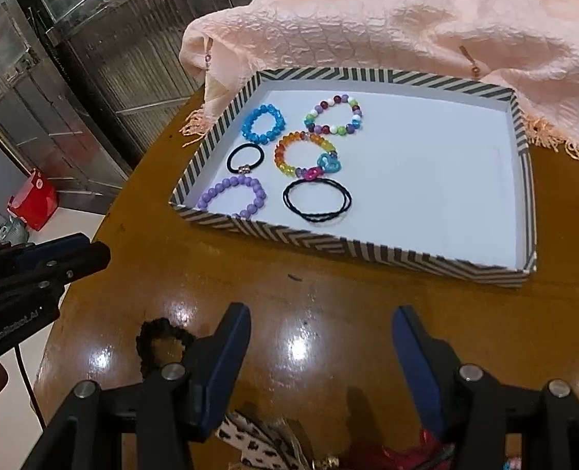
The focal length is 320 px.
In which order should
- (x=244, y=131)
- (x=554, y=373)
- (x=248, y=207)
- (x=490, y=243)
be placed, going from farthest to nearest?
(x=244, y=131), (x=248, y=207), (x=490, y=243), (x=554, y=373)

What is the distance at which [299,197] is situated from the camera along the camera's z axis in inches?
11.91

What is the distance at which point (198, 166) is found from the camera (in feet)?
1.090

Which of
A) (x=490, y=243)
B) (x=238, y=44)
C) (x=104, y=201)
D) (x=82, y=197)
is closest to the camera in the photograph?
(x=490, y=243)

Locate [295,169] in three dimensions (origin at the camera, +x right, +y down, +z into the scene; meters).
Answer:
(0.006, -0.065, 0.313)

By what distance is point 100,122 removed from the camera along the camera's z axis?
1.153m

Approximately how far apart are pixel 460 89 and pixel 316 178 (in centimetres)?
20.0

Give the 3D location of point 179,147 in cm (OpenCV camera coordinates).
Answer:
(-15.8, -12.2, 41.8)

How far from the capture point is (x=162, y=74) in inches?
35.38

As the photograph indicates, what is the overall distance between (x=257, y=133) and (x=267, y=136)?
0.017 meters

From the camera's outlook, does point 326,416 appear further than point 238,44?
No

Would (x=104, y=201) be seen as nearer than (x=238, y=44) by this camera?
No

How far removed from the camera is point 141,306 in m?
0.294

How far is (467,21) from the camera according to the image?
279mm

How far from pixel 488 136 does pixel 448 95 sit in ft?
0.237

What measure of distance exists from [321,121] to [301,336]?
0.793 ft

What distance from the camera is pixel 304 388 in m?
0.214

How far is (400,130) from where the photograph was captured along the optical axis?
31.2 cm

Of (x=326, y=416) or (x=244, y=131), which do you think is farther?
(x=244, y=131)

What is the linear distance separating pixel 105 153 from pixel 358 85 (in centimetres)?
133.3

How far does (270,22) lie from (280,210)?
0.260 meters

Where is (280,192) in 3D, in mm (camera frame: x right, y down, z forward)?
(-9, -42, 312)

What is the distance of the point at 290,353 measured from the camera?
23.2 centimetres
